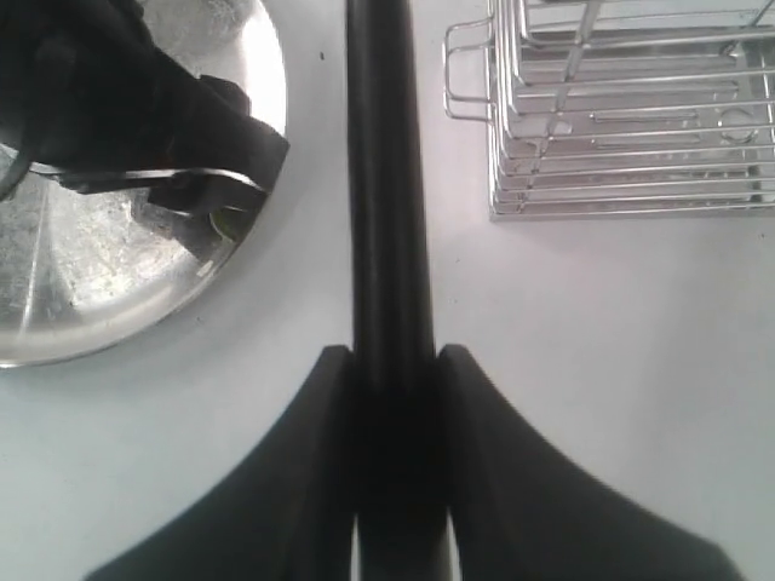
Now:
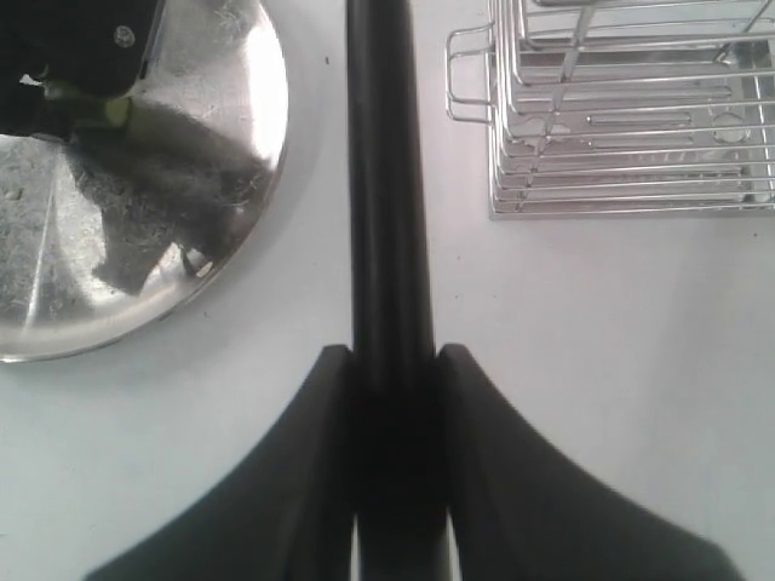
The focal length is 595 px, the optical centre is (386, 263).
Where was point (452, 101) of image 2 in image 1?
[450, 98]
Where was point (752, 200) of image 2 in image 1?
[760, 200]
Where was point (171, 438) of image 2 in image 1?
[169, 442]
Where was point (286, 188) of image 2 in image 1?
[284, 187]
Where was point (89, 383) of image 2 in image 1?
[86, 386]
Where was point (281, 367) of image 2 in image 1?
[280, 370]
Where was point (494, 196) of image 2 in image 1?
[495, 197]
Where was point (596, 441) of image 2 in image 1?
[596, 445]
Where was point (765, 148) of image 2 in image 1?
[774, 148]
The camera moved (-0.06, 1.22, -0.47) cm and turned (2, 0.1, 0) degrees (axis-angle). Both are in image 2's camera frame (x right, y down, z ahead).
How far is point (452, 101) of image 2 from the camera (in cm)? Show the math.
In image 1: (450, 98)
Lens distortion: small
With the camera's turn undone = (450, 98) rotated by (-2, -0.1, 0) degrees = (448, 120)
Disparity in y = 120 - 101 = 19 px
Pixels from centre = 120 - 263 = -143 px
Depth = (focal length · move down - pixels from centre · move ahead) / disparity = (595 · 1.22 - (-143) · (-0.47)) / 19 = (725.9 - 67.21) / 19 = 658.69 / 19 = 34.7 cm
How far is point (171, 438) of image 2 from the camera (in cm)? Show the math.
In image 1: (169, 442)
Lens distortion: small
With the camera's turn undone = (169, 442) rotated by (-2, -0.1, 0) degrees = (165, 465)
Disparity in y = 465 - 438 = 27 px
Pixels from centre = 465 - 263 = 202 px
Depth = (focal length · move down - pixels from centre · move ahead) / disparity = (595 · 1.22 - 202 · (-0.47)) / 27 = (725.9 - (-94.94)) / 27 = 820.84 / 27 = 30.4 cm
